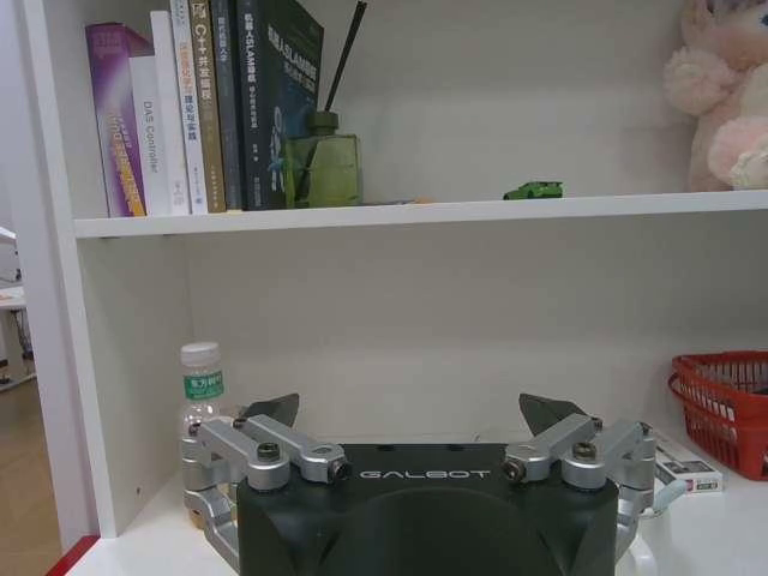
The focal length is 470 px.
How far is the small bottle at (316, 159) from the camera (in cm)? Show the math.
Physical size ≈ 8.8 cm
Edge pixels: (286, 159), (359, 159)
Apparent size = 359 - 286 = 73 px
Distance from the camera = focal length * physical size / apparent size = 470 * 8.8 / 73 = 56.7 cm
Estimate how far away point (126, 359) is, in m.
0.550
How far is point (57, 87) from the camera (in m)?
0.450
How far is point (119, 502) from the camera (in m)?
0.523
